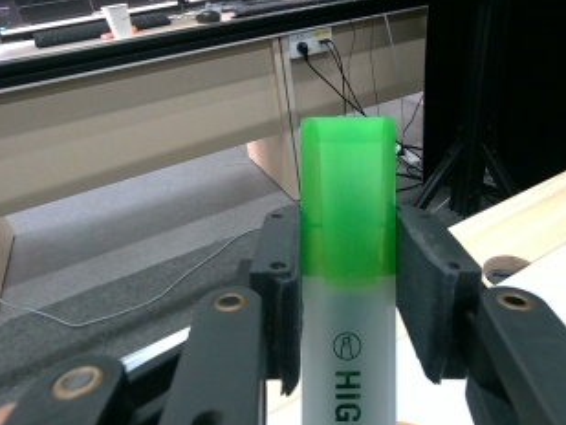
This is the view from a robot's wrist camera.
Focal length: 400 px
[INFO] the surface at 110,345 distance to camera: 1.26m.
[INFO] nearer the camera, the surface at 26,290 or the highlighter located at 348,266: The highlighter located at 348,266.
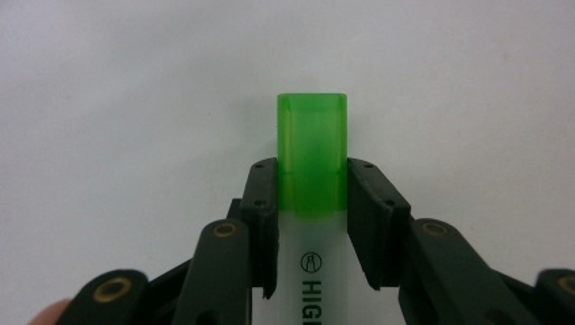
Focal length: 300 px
[INFO] the surface at 304,282 distance to camera: 0.10m.
[INFO] nearer the camera, the surface at 121,260 or the highlighter located at 313,163: The highlighter located at 313,163.
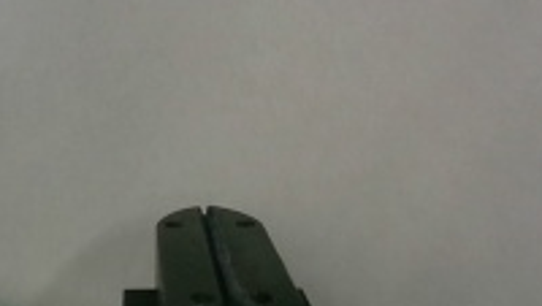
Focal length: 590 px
[INFO] the surface at 518,44 distance to camera: 0.16m.
